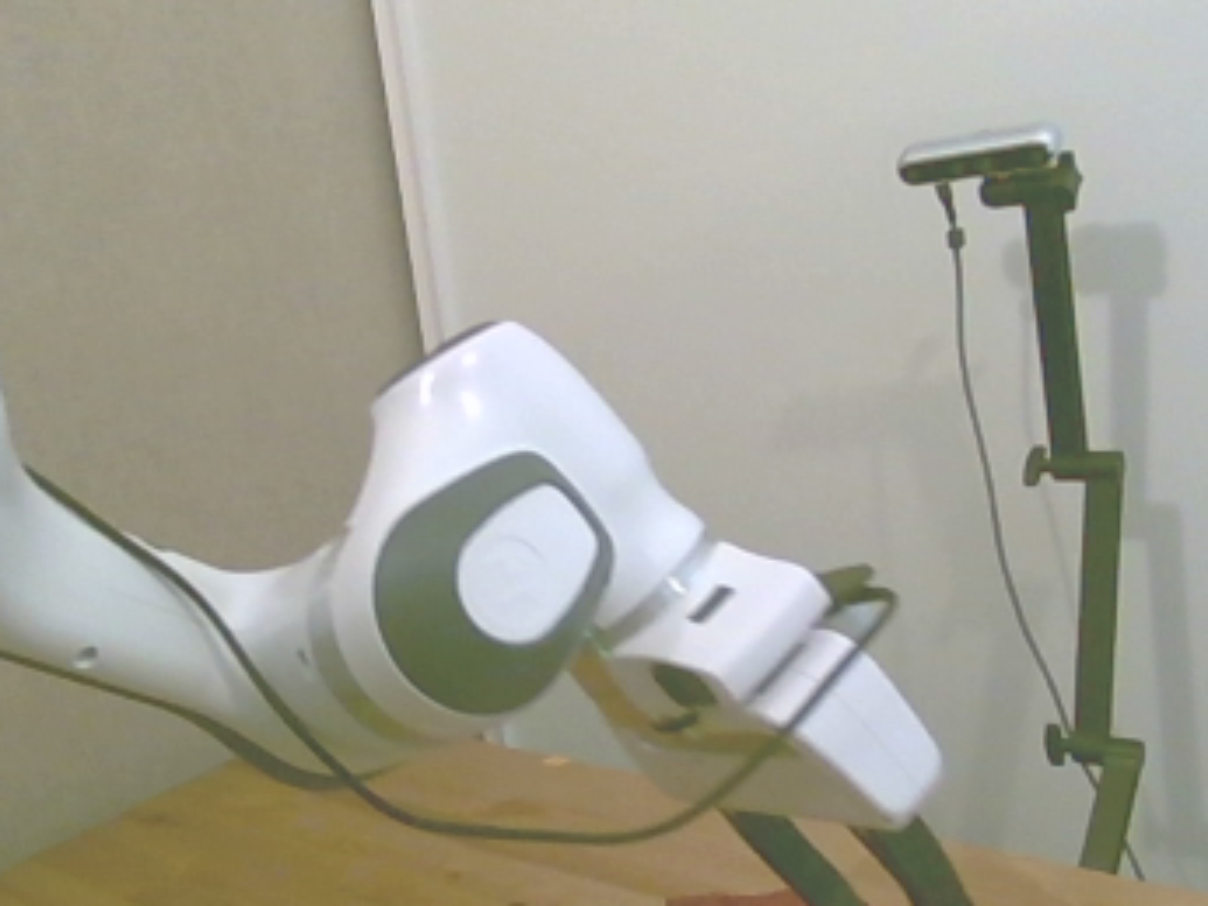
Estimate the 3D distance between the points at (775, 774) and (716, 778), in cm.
6.1
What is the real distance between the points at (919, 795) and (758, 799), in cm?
10.3
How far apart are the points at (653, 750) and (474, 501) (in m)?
0.223
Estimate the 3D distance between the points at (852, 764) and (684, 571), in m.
0.104
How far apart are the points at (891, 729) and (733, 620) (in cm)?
7.3
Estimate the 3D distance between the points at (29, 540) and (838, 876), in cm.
40.7
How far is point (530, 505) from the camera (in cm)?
50.6
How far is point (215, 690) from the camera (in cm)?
56.0
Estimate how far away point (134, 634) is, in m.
0.536
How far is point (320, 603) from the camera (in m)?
0.517
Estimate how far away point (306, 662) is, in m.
0.525
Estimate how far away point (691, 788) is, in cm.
67.3
